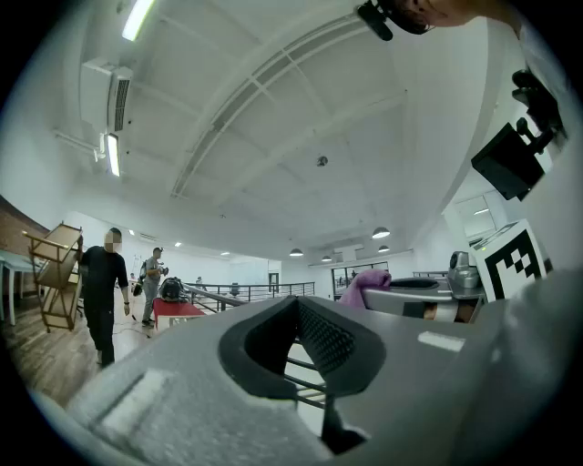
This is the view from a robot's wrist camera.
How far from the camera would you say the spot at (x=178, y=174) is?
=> approximately 8.2 ft
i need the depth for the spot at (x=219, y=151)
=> approximately 7.7 ft
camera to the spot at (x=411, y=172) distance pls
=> approximately 8.7 ft
